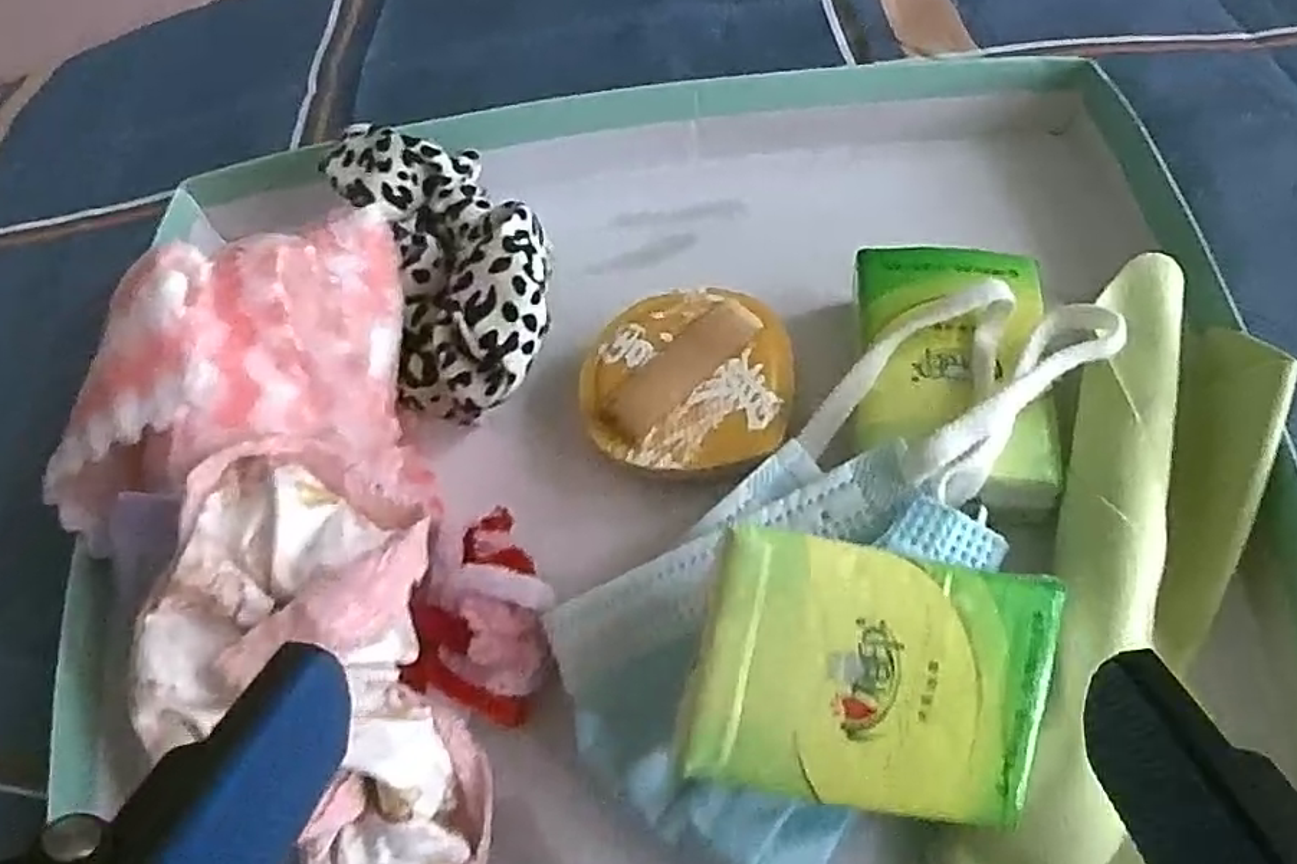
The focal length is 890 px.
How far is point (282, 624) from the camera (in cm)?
14.2
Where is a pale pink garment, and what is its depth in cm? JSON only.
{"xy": [292, 613], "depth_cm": 14.3}
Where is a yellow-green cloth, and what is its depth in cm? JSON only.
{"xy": [1152, 469], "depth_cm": 17.1}
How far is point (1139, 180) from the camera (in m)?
0.227
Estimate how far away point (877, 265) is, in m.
0.211
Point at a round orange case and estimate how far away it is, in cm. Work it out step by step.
Pixel: (693, 384)
Opposite edges: (579, 394), (795, 372)
Span in pixels = sqrt((795 - 579)^2 + (394 - 372)^2) = 217 px
True span ≈ 5.1 cm
Depth = focal length * true span / span in pixels = 890 * 5.1 / 217 = 20.9 cm
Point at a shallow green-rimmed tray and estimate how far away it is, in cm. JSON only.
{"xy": [1166, 197], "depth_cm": 21.5}
